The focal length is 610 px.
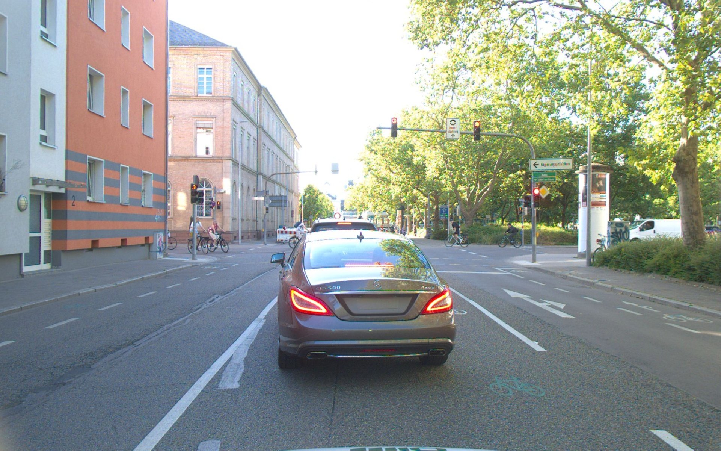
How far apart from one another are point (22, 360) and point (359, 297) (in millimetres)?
4274

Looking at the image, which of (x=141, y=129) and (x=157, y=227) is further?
(x=157, y=227)

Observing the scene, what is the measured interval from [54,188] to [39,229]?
128 centimetres

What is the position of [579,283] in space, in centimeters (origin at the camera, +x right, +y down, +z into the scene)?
(629, 172, 1789)

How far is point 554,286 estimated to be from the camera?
16.1 metres

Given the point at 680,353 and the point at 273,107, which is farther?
the point at 273,107

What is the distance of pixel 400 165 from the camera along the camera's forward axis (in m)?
66.9

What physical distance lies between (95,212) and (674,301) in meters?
17.0

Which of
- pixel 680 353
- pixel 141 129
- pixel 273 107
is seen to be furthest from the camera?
pixel 273 107

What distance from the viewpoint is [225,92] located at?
44.2 meters

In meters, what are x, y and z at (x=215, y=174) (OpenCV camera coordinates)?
(-10.99, -3.32, 44.15)

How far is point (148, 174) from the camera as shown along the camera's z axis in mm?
25396

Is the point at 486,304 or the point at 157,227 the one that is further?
the point at 157,227

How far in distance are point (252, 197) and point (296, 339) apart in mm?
48997

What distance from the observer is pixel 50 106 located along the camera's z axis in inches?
678

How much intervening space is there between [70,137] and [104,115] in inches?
106

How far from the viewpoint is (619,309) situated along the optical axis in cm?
1177

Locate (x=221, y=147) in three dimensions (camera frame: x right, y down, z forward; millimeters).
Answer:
(-10558, -5160, 44205)

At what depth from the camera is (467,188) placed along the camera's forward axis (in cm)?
5324

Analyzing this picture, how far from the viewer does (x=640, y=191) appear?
53756mm

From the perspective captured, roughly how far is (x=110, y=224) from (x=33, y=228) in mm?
4810

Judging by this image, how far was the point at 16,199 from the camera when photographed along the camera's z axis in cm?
1507

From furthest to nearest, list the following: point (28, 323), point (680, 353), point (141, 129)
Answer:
point (141, 129)
point (28, 323)
point (680, 353)
